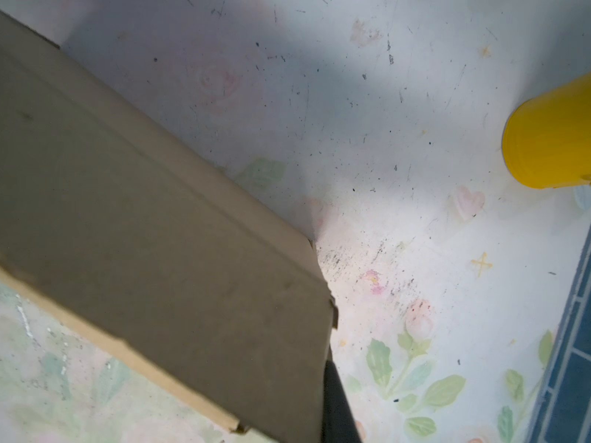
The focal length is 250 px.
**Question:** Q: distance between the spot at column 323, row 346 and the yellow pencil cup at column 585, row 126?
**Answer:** Between the spot at column 323, row 346 and the yellow pencil cup at column 585, row 126, the distance is 26.4 centimetres.

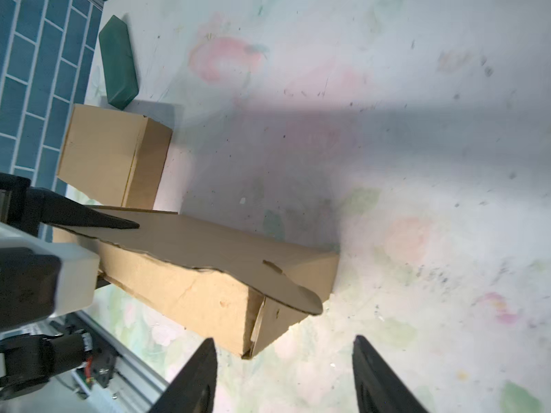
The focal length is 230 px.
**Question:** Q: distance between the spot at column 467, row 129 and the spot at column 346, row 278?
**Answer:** Between the spot at column 467, row 129 and the spot at column 346, row 278, the distance is 19.3 centimetres.

